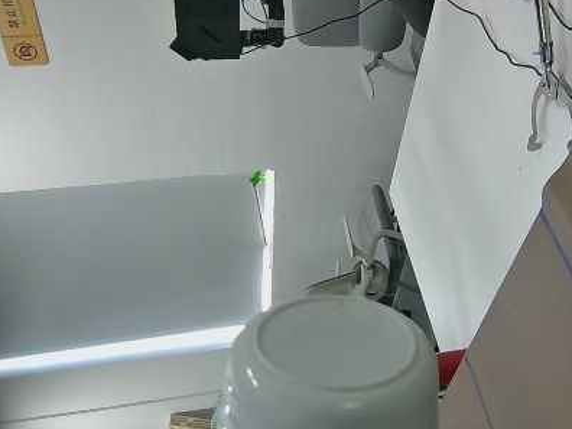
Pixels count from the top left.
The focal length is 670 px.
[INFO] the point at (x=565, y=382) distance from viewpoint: 0.83 m
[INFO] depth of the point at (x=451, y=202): 1.42 m
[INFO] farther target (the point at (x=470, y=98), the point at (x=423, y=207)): the point at (x=423, y=207)
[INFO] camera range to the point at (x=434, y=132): 1.47 m
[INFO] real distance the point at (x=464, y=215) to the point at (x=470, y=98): 0.25 m
